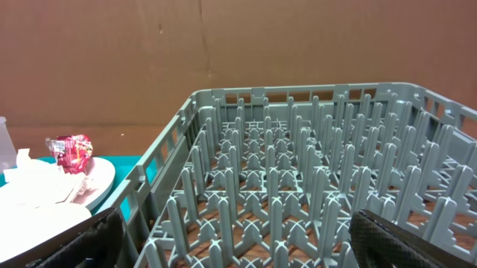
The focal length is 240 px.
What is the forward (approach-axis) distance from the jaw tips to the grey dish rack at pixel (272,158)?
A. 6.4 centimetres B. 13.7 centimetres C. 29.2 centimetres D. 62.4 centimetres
C.
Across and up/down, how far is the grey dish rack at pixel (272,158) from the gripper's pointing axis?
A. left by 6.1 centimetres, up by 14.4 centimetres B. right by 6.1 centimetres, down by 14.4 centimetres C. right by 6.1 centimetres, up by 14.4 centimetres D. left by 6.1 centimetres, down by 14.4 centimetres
B.
